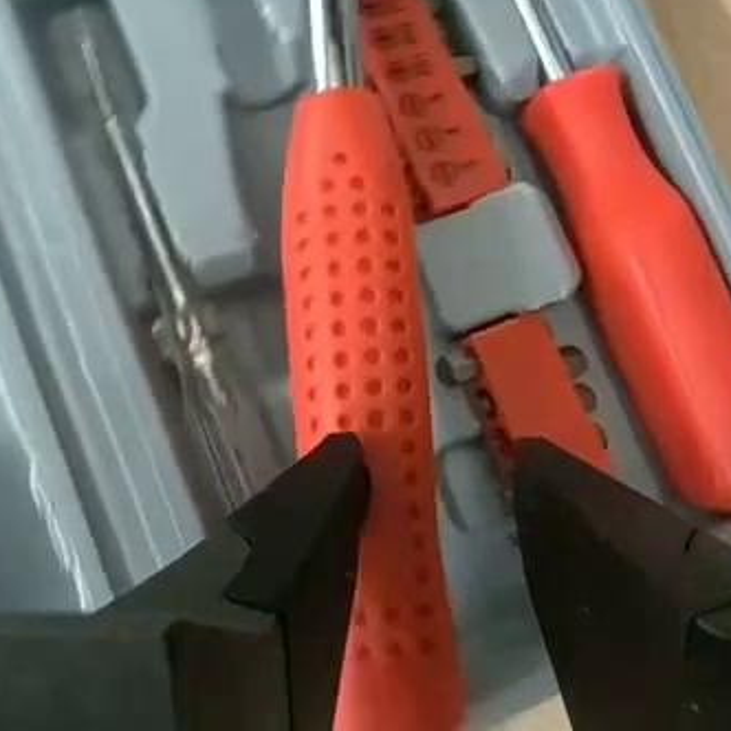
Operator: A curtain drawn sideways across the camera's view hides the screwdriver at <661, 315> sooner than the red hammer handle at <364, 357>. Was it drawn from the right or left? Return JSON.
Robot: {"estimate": "right"}
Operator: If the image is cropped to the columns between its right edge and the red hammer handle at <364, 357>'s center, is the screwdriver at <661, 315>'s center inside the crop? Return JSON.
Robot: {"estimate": "yes"}
